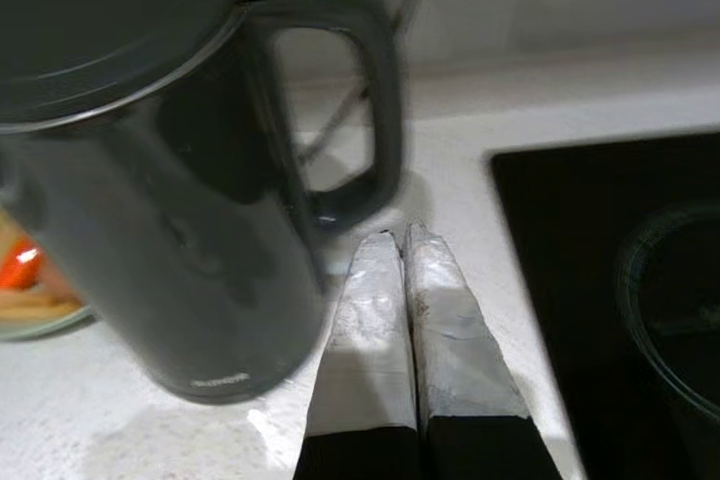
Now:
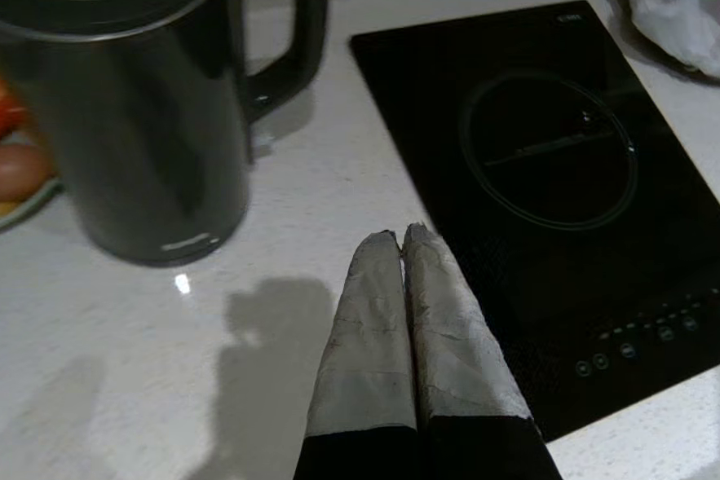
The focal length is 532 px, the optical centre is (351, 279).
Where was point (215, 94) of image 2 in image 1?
[224, 211]
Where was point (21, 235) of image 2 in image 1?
[77, 341]
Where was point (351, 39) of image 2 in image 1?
[493, 158]
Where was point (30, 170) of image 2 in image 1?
hidden
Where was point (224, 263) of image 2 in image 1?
[273, 410]
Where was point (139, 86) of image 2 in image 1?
[95, 195]
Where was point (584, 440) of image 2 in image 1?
out of view
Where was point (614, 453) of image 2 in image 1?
out of view
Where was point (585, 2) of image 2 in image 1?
out of view
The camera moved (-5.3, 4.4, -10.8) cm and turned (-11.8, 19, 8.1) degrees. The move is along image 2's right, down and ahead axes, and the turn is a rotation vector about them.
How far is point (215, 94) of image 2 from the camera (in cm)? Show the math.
Same point in image 1: (224, 211)
Lens distortion: small
With the camera's turn undone = (224, 211) rotated by (11.8, -19, -8.1) degrees = (-20, 111)
Shift in x = -20 - 215 = -235 px
Pixels from centre = -20 - 351 = -371 px
Depth = (focal length × move right - pixels from centre × move ahead) / shift = (532 × (-5.3) - (-371) × (-10.8)) / (-235) = (-2819.6 - 4006.8) / (-235) = -6826.4 / (-235) = 29.0 cm
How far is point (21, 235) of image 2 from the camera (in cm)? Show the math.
Same point in image 1: (77, 341)
Lens distortion: small
With the camera's turn undone = (77, 341) rotated by (11.8, -19, -8.1) degrees = (-190, 295)
Shift in x = -190 - 21 = -211 px
Pixels from centre = -190 - 351 = -541 px
Depth = (focal length × move right - pixels from centre × move ahead) / shift = (532 × (-5.3) - (-541) × (-10.8)) / (-211) = (-2819.6 - 5842.8) / (-211) = -8662.4 / (-211) = 41.1 cm
